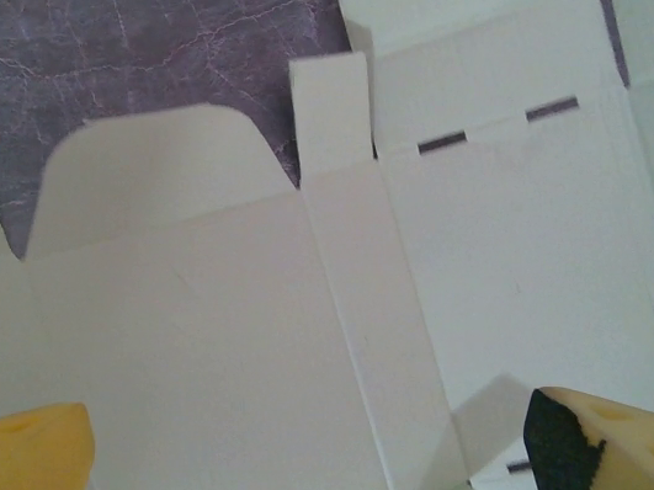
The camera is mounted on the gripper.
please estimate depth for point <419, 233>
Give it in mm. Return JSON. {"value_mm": 220}
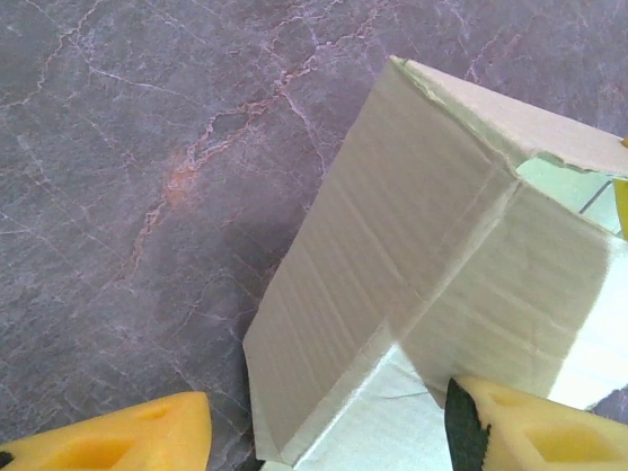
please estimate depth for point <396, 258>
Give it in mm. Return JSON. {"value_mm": 90}
